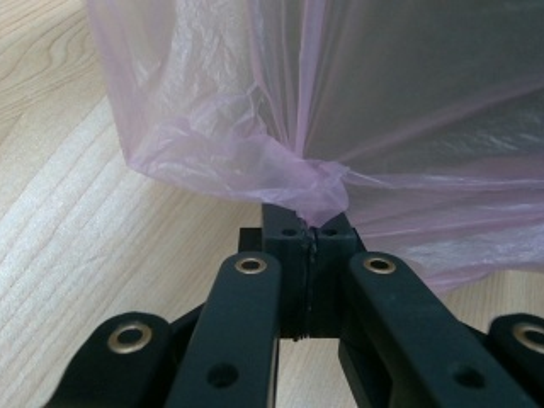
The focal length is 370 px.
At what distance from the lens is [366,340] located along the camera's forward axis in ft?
0.234

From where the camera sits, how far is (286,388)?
127 millimetres

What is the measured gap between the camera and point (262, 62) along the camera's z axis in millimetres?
105

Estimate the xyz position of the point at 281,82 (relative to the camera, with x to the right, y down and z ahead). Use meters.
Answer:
(0.003, -0.034, 0.104)

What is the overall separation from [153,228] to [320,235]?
8.4 cm

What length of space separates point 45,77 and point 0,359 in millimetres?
127

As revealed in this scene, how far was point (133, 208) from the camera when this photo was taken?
0.486 ft

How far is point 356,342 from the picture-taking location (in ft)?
0.248

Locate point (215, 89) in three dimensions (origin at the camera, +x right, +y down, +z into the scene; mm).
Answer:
(-18, -37, 118)

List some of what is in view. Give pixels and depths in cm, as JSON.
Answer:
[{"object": "bag", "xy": [311, 191], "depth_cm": 10.3}]

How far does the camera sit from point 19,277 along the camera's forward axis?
0.123 metres

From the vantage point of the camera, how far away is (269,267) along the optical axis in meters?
0.076

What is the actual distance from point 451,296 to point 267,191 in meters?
0.109

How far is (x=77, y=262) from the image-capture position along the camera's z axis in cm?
13.1

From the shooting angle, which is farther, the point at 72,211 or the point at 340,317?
the point at 72,211

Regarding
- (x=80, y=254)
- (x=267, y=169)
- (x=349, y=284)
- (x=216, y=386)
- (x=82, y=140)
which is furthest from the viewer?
(x=82, y=140)

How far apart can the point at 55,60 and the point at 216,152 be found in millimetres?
118
